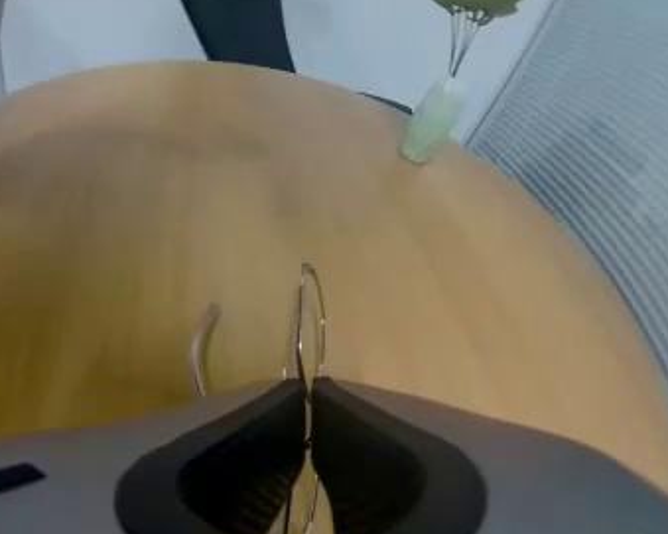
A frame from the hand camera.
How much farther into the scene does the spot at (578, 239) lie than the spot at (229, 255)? 0.432 m.
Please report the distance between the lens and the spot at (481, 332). 0.238 m.
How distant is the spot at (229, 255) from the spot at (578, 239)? 0.791 m.
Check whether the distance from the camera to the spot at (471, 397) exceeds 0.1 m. Yes.
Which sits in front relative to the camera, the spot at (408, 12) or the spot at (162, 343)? The spot at (162, 343).
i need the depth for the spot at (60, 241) 0.138 m.
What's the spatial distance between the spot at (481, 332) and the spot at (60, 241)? 0.313 m.
